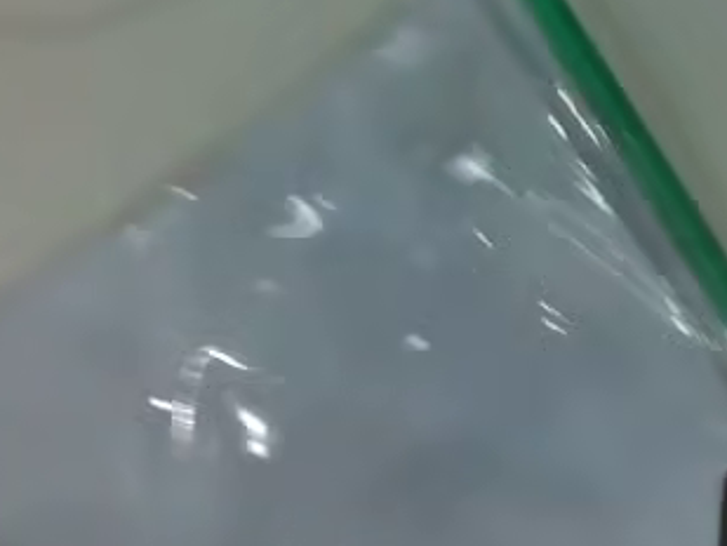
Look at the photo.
Question: How far is it from the zipper located at 709,260 over to pixel 405,415, in cm?
Answer: 8.5

Question: At what distance from the camera does pixel 716,427 appear, in cm?
Answer: 33.2

Question: Ranking the zipper located at 709,260 and pixel 163,208 by distance from the camera, which comes out farther?
Answer: pixel 163,208

Question: Guess how far pixel 405,415 is from the lens. Use cm.
Answer: 36.1

Question: i need the depth for the bag located at 403,396
Use cm.
Answer: 36.2

Question: Estimate the camera's range to pixel 676,429. Use cm.
Answer: 33.5

Question: What's the distance from my viewpoint to pixel 314,387, in cm?
Answer: 37.2

Question: Depth to pixel 591,420, please. Use cm.
Answer: 34.3

